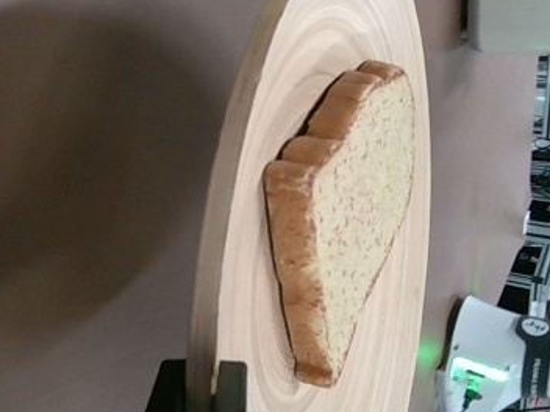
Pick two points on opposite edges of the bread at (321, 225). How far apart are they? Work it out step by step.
Real span ≈ 12.4 cm
Edge pixels: (284, 316), (387, 64)
Span in the image = √((387 − 284)² + (316 − 64)²) = 272 px
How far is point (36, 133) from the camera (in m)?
0.25
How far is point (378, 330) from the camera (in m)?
0.35
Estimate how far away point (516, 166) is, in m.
1.32
